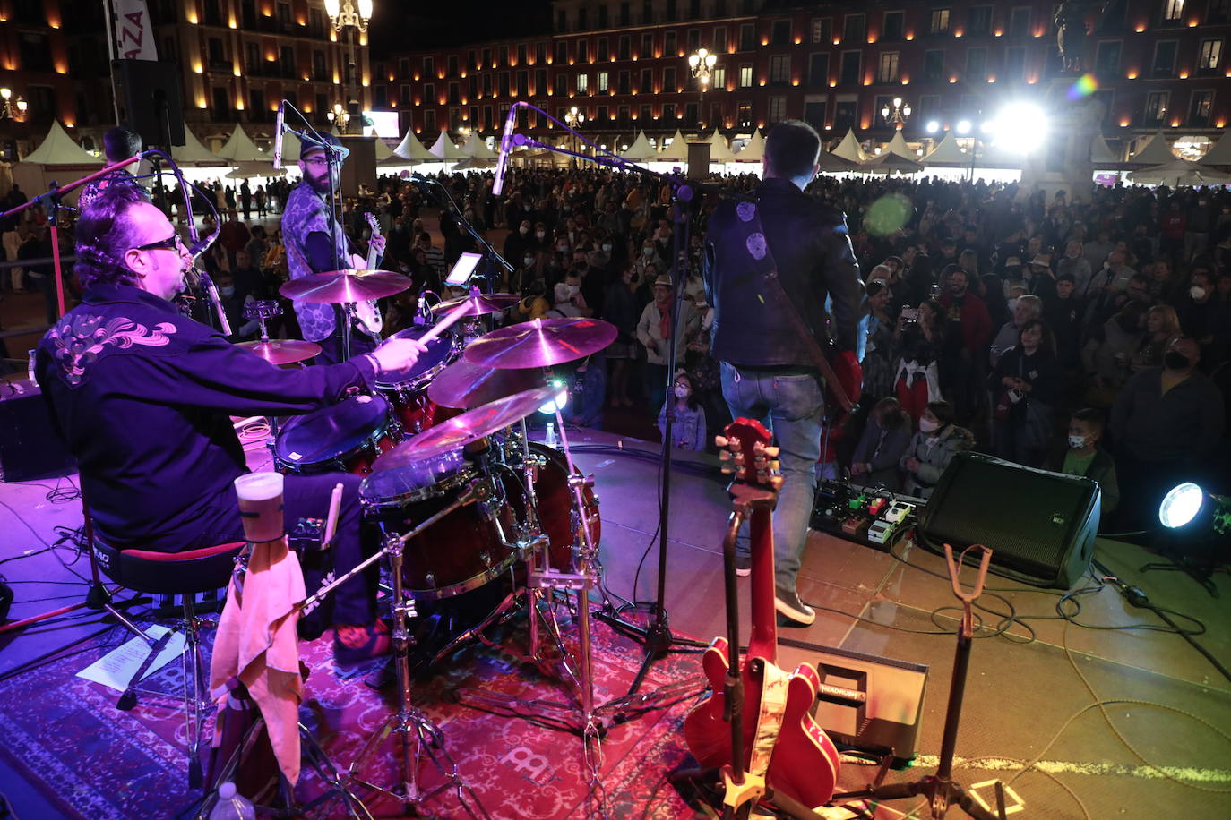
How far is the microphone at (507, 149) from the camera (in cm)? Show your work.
Edge pixels: (520, 101), (493, 195)
Actual size across the view ≈ 33.2 cm
Apparent size = √((520 − 493)² + (195 − 101)²) = 98 px
Focal length ≈ 800 px
Distance = focal length × actual size / apparent size = 800 × 33.2 / 98 = 271.0 cm
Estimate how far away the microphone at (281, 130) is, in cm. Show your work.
Edge pixels: (282, 100), (278, 169)
Actual size across the view ≈ 35.8 cm
Apparent size = √((282 − 278)² + (169 − 100)²) = 69 px
Distance = focal length × actual size / apparent size = 800 × 35.8 / 69 = 415.1 cm
